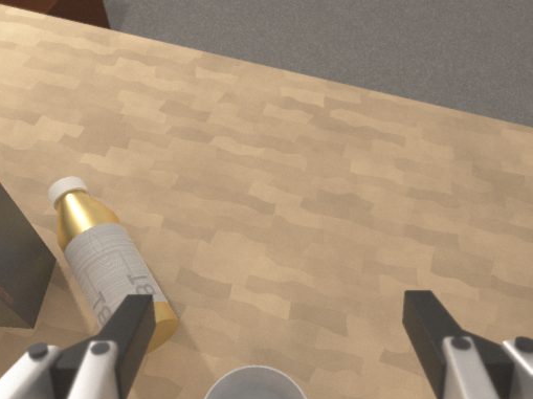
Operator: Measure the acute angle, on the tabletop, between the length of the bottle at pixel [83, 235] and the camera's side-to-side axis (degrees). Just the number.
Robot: 56
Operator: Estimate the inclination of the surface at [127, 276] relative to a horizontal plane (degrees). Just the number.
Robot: 19
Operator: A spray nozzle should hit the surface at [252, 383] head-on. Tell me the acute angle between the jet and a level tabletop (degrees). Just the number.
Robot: 5
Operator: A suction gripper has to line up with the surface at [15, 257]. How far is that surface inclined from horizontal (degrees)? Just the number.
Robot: 90
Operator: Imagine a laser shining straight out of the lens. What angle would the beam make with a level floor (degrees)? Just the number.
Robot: 57
